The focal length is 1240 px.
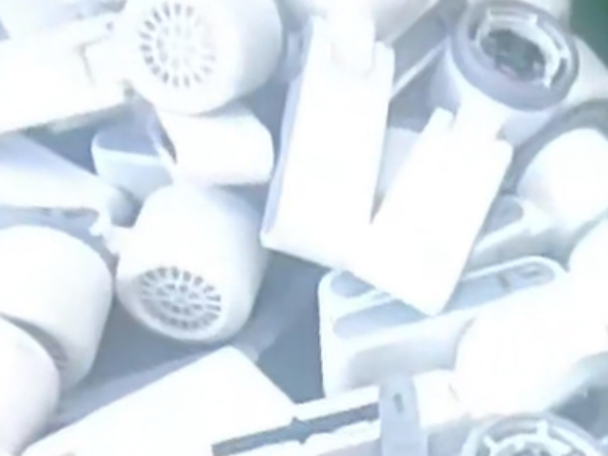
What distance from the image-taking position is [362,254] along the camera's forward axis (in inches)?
19.52

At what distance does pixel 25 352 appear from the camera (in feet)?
1.520

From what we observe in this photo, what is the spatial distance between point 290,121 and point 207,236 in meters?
0.061

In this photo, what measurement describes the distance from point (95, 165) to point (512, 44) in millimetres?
200

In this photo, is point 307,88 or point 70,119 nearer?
point 307,88

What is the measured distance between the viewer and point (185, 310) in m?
0.519

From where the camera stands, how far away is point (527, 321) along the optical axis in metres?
0.491

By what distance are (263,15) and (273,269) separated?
0.107m

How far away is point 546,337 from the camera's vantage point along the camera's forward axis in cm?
48.9

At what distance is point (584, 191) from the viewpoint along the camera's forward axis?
1.802 ft

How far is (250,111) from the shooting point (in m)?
0.538

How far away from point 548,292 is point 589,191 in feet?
0.237

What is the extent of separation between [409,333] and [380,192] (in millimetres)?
61

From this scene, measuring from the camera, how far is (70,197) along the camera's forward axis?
0.584 m

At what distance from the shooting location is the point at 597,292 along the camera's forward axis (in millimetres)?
497

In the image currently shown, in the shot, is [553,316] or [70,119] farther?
[70,119]

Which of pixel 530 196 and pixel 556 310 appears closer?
pixel 556 310

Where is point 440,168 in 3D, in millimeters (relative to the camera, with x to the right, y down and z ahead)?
(57, -25, 514)

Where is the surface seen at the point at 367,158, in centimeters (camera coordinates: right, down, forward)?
(2.6, -2.9, 51.4)

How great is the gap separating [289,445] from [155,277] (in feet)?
0.338

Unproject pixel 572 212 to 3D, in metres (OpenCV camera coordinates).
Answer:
(0.119, -0.007, 0.545)
